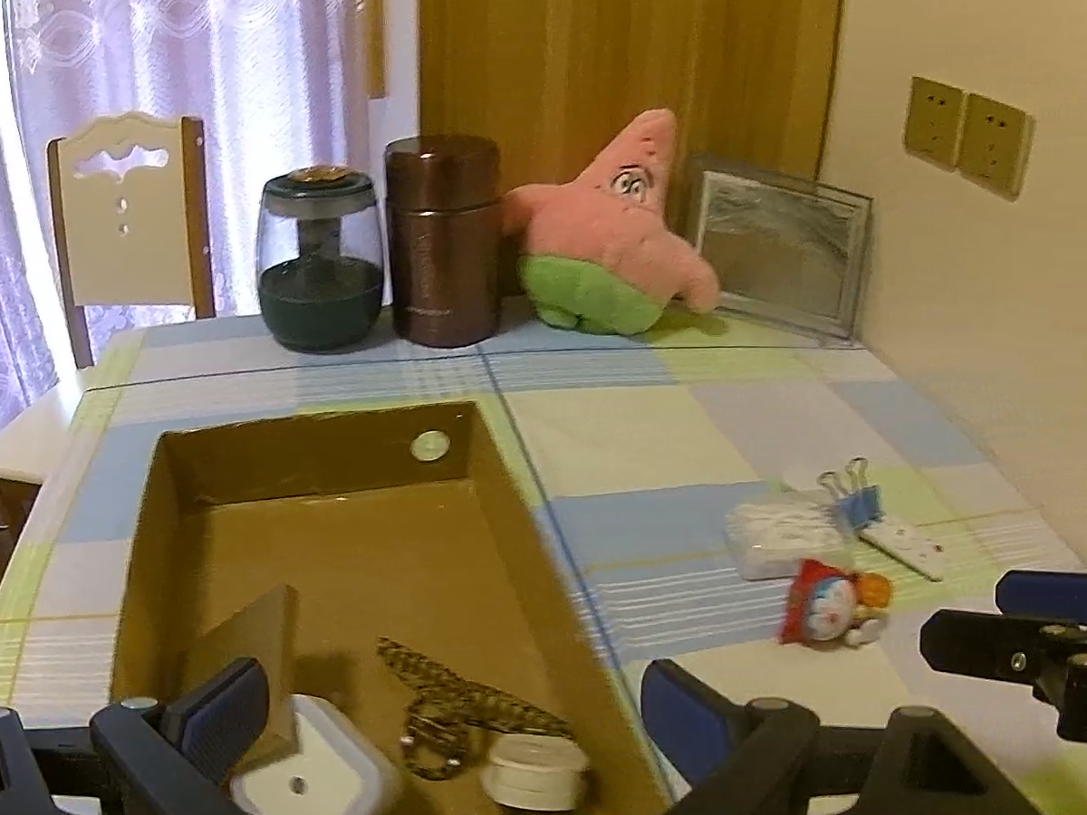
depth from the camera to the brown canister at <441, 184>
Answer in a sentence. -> From where the picture was taken, the brown canister at <441, 184> is about 554 mm away.
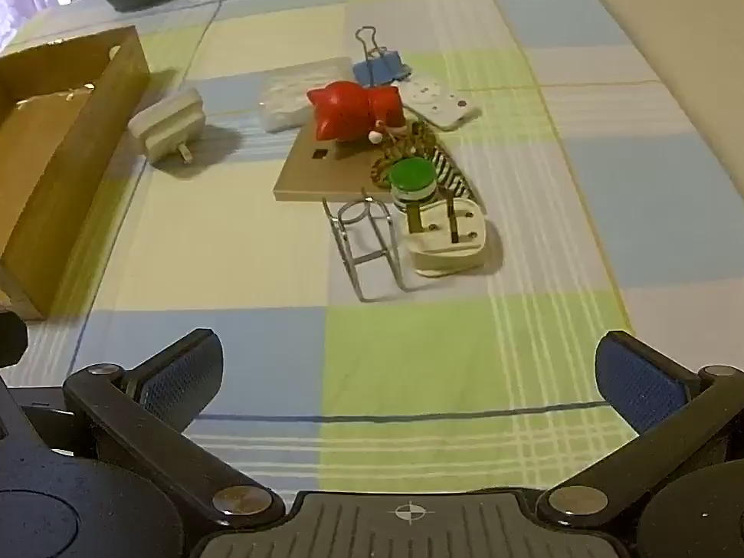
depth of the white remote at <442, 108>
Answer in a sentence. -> From where the picture was taken, the white remote at <442, 108> is about 455 mm away.
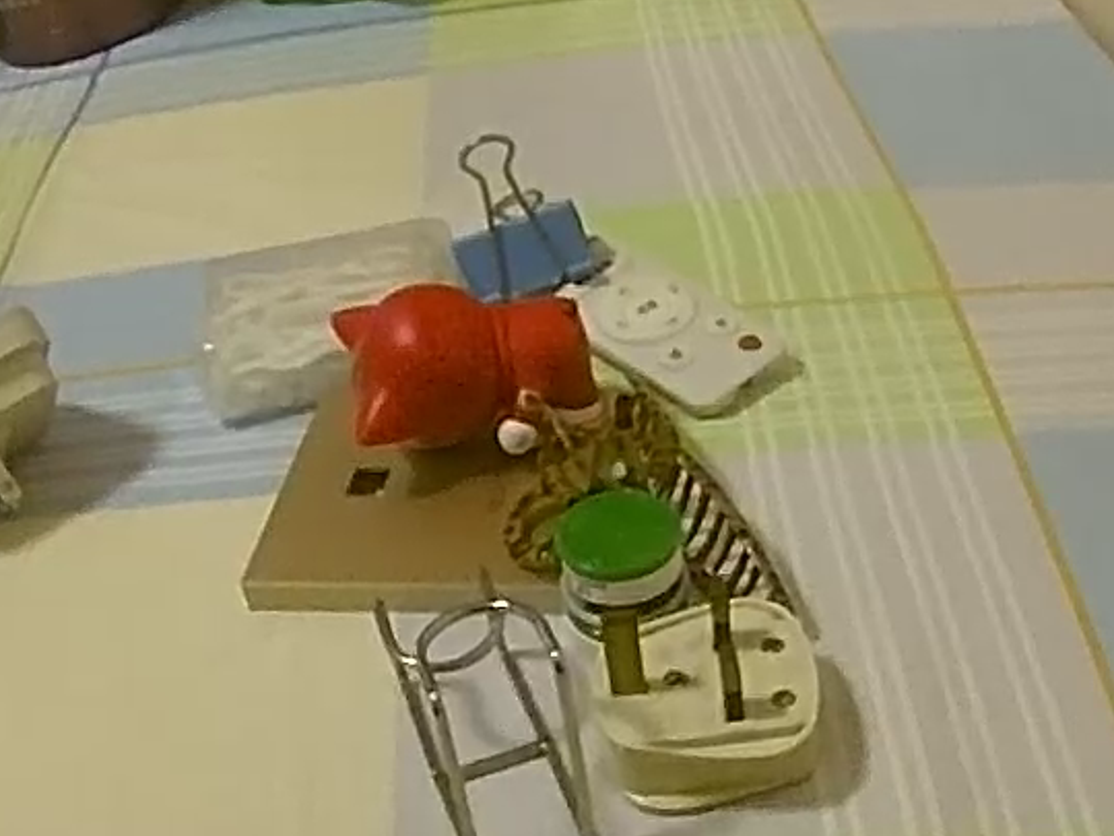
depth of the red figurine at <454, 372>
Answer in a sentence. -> From where the picture was taken, the red figurine at <454, 372> is about 411 mm away.
